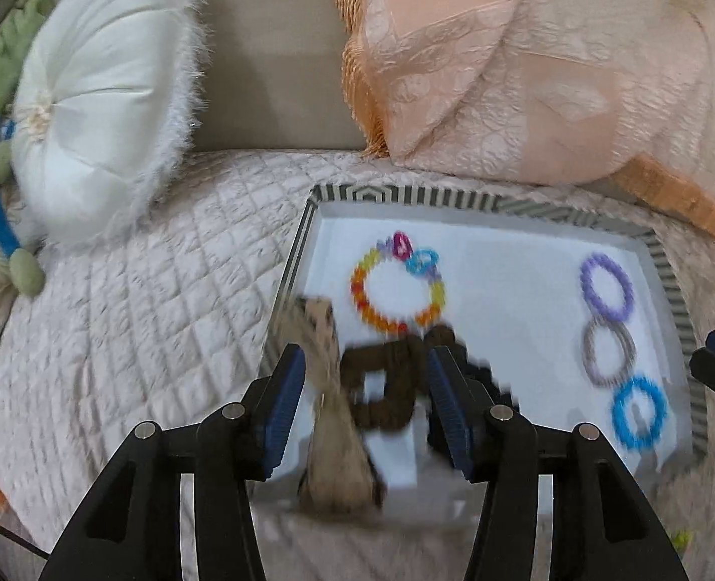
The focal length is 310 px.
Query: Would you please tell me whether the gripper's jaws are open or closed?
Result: The gripper's jaws are open, with a clear gap between them.
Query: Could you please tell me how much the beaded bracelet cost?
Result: I'm sorry, but the price of the bracelet can't be told from this photo.
Query: the depth at the point at (501, 322) (inches)?
Result: About 7.8 in.
Query: For this image, determine the depth of the brown scrunchie at (384, 386). Give it in inches.
Result: About 6.6 in.
Query: What's the z-distance of the beige patterned scrunchie at (327, 369) from the camera (inches)?
Result: About 6.3 in.
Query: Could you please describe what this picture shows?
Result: A black gripper is held over a white tray with a striped rim, which holds a beaded bracelet, coiled rings and fabric bands and rests on a quilted cover beside a round cushion and a peach fringed cloth.
